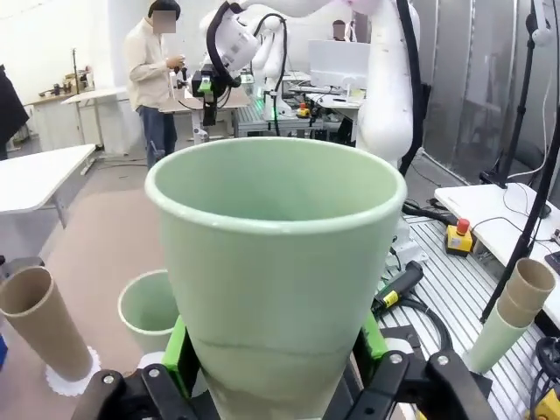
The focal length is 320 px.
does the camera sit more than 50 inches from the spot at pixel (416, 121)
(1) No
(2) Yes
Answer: (1)
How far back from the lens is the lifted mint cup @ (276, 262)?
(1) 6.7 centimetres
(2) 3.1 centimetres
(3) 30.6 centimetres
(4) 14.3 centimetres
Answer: (1)
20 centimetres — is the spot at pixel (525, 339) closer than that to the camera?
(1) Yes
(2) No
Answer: (2)
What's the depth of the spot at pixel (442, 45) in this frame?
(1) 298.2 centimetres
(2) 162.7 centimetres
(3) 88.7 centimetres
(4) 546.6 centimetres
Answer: (1)
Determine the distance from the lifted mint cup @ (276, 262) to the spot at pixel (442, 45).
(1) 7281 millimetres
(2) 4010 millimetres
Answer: (2)
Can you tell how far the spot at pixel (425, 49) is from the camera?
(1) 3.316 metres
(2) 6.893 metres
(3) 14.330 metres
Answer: (1)
